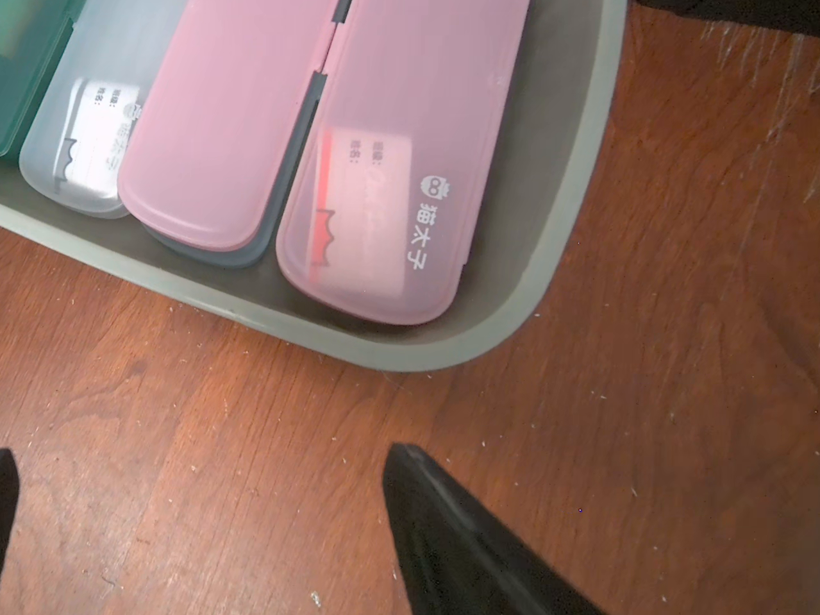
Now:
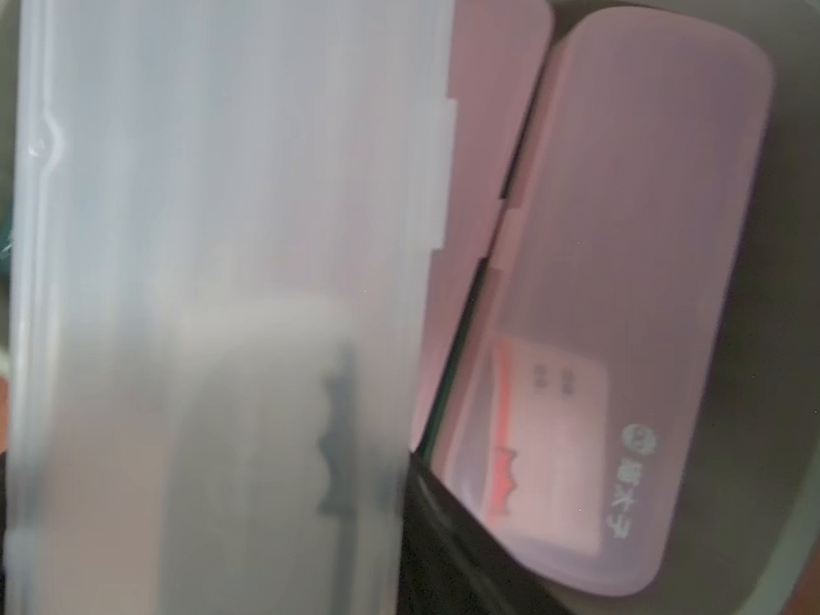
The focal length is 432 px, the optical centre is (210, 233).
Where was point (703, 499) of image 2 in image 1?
[489, 240]
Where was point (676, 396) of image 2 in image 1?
[469, 156]
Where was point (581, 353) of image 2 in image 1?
[397, 131]
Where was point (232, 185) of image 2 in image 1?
out of view
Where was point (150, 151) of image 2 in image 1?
out of view
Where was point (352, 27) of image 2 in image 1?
out of view
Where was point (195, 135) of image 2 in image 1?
out of view
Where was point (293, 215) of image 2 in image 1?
out of view
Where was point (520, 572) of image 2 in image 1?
on the gripper
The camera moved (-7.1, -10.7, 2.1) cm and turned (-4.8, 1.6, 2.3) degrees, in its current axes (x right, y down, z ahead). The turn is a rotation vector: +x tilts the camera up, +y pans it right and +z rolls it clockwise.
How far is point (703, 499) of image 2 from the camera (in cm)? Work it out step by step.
Match in image 1: (489, 240)
Lens distortion: small, but non-square pixels can throw off triangulation
Depth by eye ≈ 15.7 cm
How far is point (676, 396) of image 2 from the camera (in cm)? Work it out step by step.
Match in image 1: (469, 156)
Lens distortion: small, but non-square pixels can throw off triangulation
Depth by eye ≈ 16.1 cm
